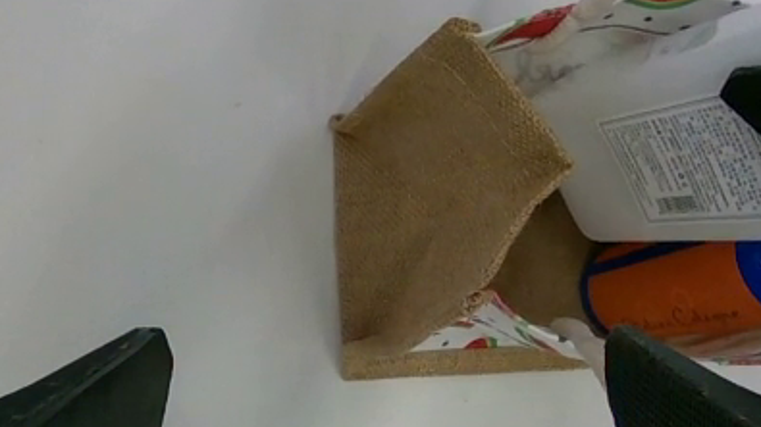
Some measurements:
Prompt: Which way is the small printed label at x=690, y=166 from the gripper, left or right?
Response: right

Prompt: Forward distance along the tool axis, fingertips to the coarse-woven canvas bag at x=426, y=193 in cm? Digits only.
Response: 16.4

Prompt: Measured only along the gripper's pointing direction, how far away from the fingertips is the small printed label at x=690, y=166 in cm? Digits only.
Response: 12.0

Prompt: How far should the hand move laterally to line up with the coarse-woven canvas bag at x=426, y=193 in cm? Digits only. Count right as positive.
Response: 2.1

